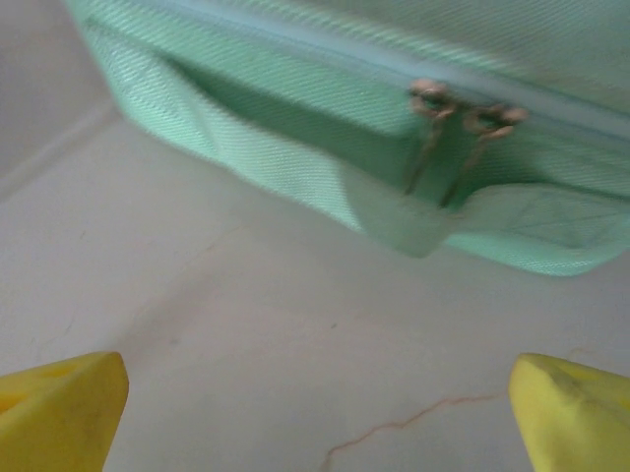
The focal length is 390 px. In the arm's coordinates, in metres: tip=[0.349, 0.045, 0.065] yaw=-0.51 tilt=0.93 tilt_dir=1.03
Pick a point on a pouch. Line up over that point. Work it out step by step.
Pouch: pixel (246, 108)
Where the gripper would land: (311, 391)
Offset right in the image: about -0.026 m
Offset up in the image: about 0.089 m
Image right, in the arm's axes = (cos(yaw), sin(yaw)) = (cos(-0.51), sin(-0.51)) = (0.873, -0.488)
Image up, in the arm's axes = (-sin(yaw), cos(yaw)) = (0.488, 0.873)
Move = offset right * image right + offset up * image up = -0.026 * (0.873, -0.488) + 0.089 * (0.488, 0.873) = (0.021, 0.090) m
Target = tip + move = (0.349, 0.045) + (0.021, 0.090) = (0.370, 0.135) m
Length of the move = sqrt(0.021^2 + 0.090^2) = 0.092 m
Already lined up (within 0.02 m)? 0.092 >= 0.02, so no
